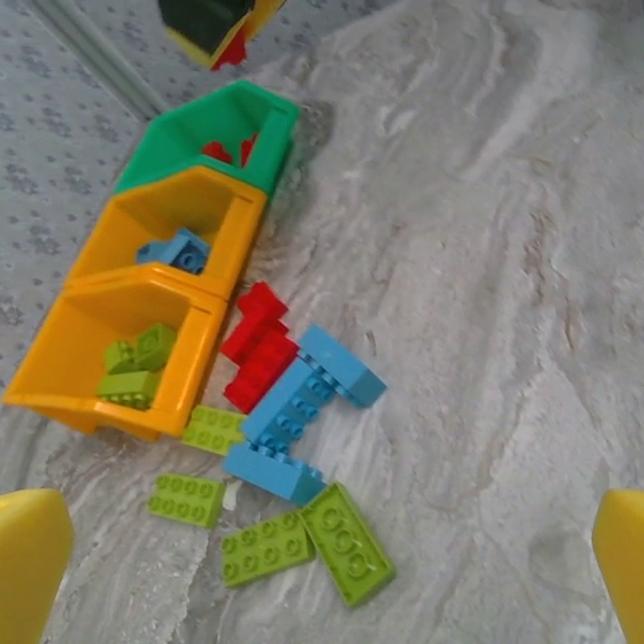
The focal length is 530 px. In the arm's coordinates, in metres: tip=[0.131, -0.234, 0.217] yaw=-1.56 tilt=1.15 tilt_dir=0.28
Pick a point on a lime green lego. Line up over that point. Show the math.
Lime green lego: pixel (348, 546)
Spot straight below the gripper: (568, 633)
Offset right in the picture ≈ -0.104 m
Offset up in the picture ≈ 0.047 m
Picture right, in the arm's axes = (cos(yaw), sin(yaw)) = (cos(-1.56), sin(-1.56)) = (0.011, -1.000)
Picture up, in the arm's axes = (-sin(yaw), cos(yaw)) = (1.000, 0.011)
Move = offset right × picture right + offset up × picture up = -0.104 × (0.011, -1.000) + 0.047 × (1.000, 0.011) = (0.046, 0.105) m
Target = tip + move = (0.131, -0.234) + (0.046, 0.105) = (0.177, -0.129) m
Length of the move = √(0.046² + 0.105²) = 0.115 m
Lined up before the move (within 0.02 m)? 0.115 ≥ 0.02, so no
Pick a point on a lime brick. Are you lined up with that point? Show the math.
Lime brick: pixel (189, 499)
Spot straight below the gripper: (568, 633)
Offset right in the picture ≈ -0.235 m
Offset up in the picture ≈ 0.095 m
Picture right, in the arm's axes = (cos(yaw), sin(yaw)) = (cos(-1.56), sin(-1.56)) = (0.011, -1.000)
Picture up, in the arm's axes = (-sin(yaw), cos(yaw)) = (1.000, 0.011)
Move = offset right × picture right + offset up × picture up = -0.235 × (0.011, -1.000) + 0.095 × (1.000, 0.011) = (0.092, 0.236) m
Target = tip + move = (0.131, -0.234) + (0.092, 0.236) = (0.223, 0.002) m
Length of the move = √(0.092² + 0.236²) = 0.253 m
Lined up (within 0.02 m)? 0.253 ≥ 0.02, so no
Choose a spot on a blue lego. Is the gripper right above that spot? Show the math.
Blue lego: pixel (264, 468)
Spot straight below the gripper: (568, 633)
Offset right in the picture ≈ -0.151 m
Offset up in the picture ≈ 0.096 m
Picture right, in the arm's axes = (cos(yaw), sin(yaw)) = (cos(-1.56), sin(-1.56)) = (0.011, -1.000)
Picture up, in the arm's axes = (-sin(yaw), cos(yaw)) = (1.000, 0.011)
Move = offset right × picture right + offset up × picture up = -0.151 × (0.011, -1.000) + 0.096 × (1.000, 0.011) = (0.094, 0.152) m
Target = tip + move = (0.131, -0.234) + (0.094, 0.152) = (0.225, -0.082) m
Length of the move = √(0.094² + 0.152²) = 0.179 m
Lined up (within 0.02 m)? 0.179 ≥ 0.02, so no
